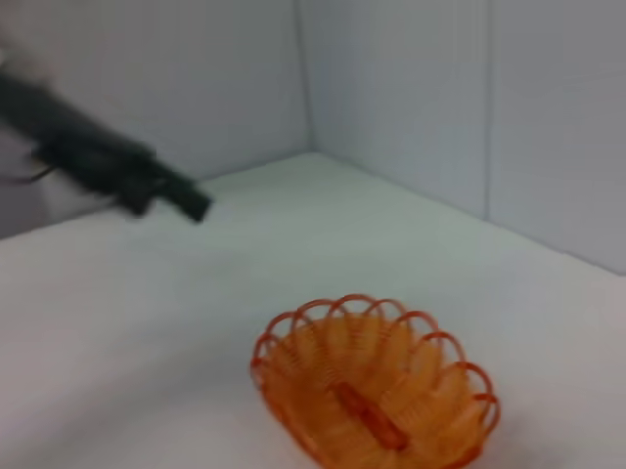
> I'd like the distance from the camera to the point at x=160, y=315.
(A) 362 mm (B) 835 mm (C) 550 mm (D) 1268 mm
(C)
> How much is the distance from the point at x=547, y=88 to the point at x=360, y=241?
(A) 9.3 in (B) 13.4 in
(A)
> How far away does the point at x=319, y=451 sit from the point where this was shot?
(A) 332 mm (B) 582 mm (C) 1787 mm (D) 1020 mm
(A)
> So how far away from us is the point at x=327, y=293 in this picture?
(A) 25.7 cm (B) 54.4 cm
(B)
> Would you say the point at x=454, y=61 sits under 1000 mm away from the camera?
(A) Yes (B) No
(A)
